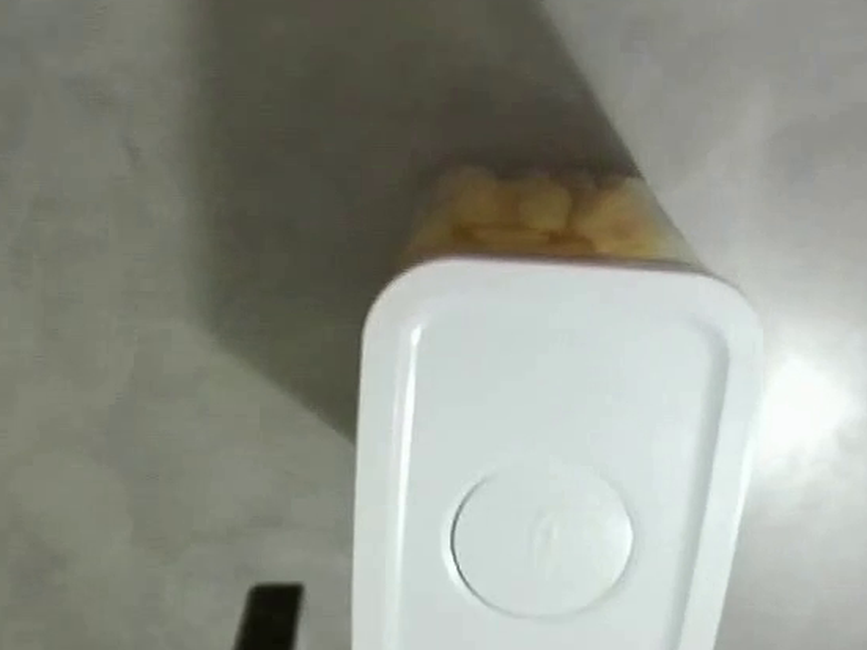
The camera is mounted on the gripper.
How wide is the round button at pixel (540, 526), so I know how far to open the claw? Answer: 5.0 cm.
